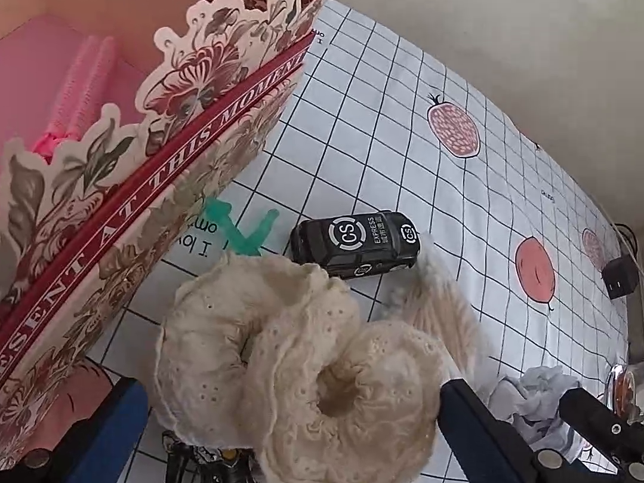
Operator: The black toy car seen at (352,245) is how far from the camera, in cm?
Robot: 18 cm
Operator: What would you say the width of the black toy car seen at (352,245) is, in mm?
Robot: 32 mm
